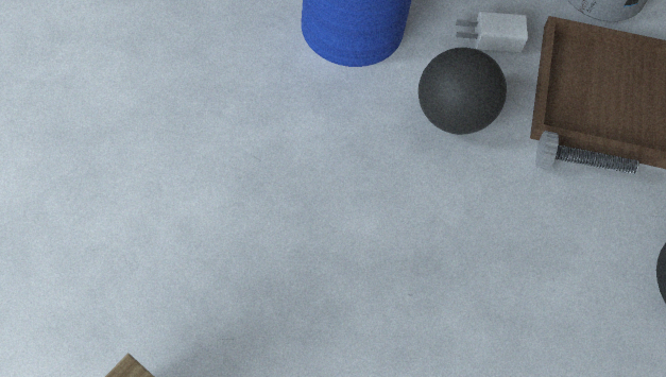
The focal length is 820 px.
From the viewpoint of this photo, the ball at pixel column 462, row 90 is 60.1 centimetres away.
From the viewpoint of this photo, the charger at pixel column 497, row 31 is 68.1 centimetres away.
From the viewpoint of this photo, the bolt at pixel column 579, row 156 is 63.1 centimetres away.
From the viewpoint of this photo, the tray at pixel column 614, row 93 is 68.2 centimetres away.
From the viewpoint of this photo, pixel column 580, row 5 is 71.6 centimetres away.
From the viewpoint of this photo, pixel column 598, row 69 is 69.3 centimetres away.
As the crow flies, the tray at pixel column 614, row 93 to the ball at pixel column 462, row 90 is 15.8 centimetres.
